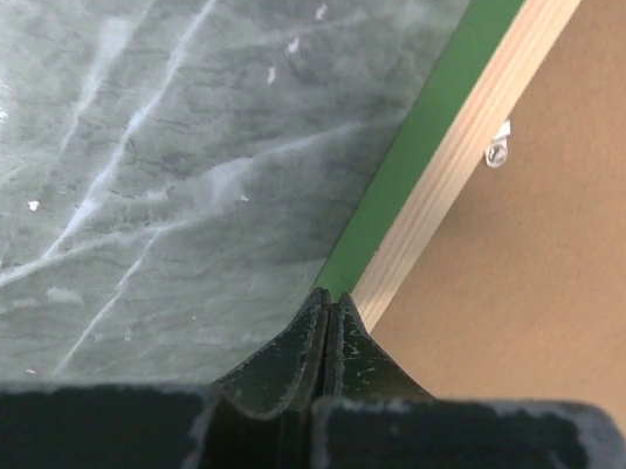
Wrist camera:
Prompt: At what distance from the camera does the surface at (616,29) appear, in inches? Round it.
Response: The camera is 6 in from the surface at (616,29).

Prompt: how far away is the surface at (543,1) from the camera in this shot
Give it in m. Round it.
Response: Its depth is about 0.12 m.

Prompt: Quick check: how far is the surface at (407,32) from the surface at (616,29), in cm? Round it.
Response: approx 7 cm

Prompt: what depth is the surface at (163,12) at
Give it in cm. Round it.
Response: Close to 11 cm.

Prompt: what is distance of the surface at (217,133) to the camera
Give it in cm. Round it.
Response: About 13 cm from the camera.

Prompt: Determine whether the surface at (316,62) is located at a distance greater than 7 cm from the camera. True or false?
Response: True

